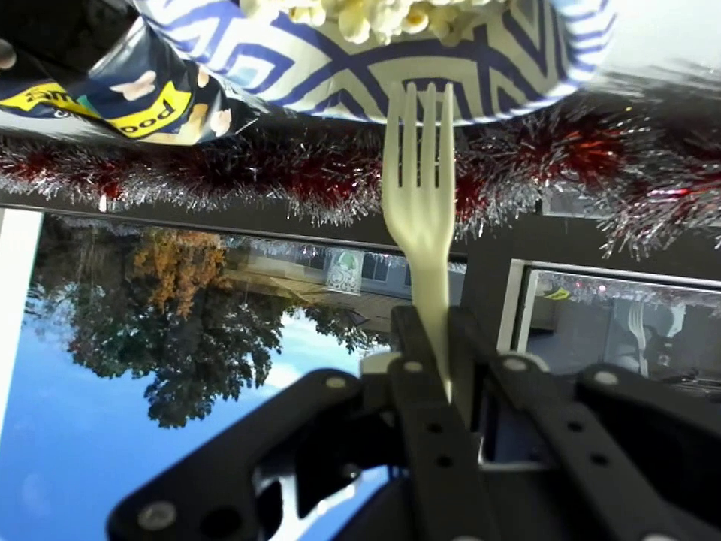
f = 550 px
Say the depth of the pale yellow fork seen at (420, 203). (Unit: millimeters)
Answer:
approx. 164mm
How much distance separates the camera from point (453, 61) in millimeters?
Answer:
approx. 205mm
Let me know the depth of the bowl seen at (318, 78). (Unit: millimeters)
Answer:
approx. 214mm
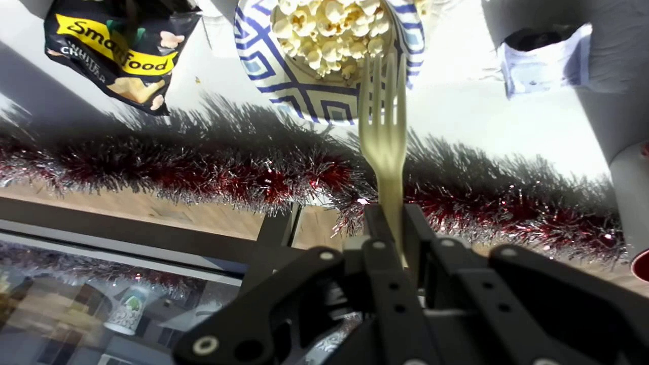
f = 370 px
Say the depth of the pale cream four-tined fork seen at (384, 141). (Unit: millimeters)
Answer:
approx. 171mm
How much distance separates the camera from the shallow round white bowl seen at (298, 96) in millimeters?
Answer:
approx. 348mm
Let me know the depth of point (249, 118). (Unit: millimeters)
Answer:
approx. 432mm
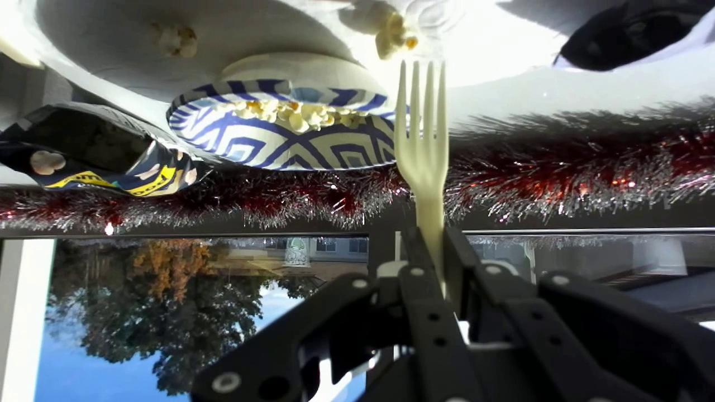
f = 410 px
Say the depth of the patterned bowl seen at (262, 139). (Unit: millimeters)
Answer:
approx. 284mm
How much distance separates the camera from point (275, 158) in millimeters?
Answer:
approx. 299mm
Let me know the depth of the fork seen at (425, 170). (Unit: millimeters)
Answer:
approx. 163mm
